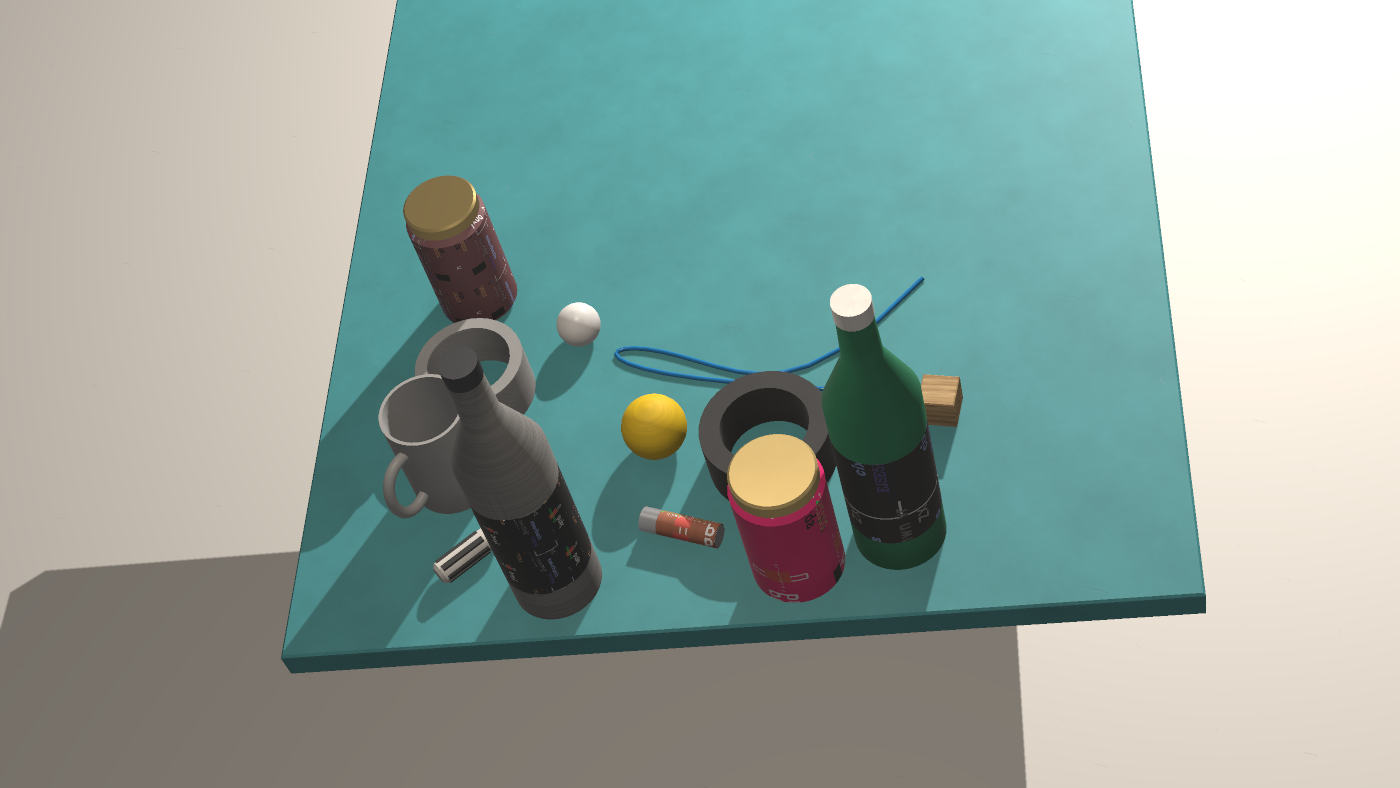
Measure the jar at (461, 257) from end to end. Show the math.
Real size ≈ 14.1 cm
Edges: (429, 179), (487, 318)
Size in the image = √((487 - 429)² + (318 - 179)²) = 151 px
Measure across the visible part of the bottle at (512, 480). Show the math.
Real size ≈ 7.3 cm
Edges: (469, 502), (555, 460)
Size in the image = √((555 - 469)² + (502 - 460)²) = 96 px
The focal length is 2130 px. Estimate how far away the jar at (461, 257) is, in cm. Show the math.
Depth = focal length · real size / size in the image = 2130 · 14.1 / 151 = 198.9 cm
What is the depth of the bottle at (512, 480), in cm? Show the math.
Depth = focal length · real size / size in the image = 2130 · 7.3 / 96 = 162.0 cm
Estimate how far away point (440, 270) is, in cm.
190.4
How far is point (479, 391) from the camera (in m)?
1.561
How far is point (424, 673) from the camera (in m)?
2.669
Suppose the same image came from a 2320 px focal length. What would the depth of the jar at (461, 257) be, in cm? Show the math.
Depth = focal length · real size / size in the image = 2320 · 14.1 / 151 = 216.6 cm
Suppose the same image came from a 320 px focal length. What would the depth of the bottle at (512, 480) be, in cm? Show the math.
Depth = focal length · real size / size in the image = 320 · 7.3 / 96 = 24.3 cm
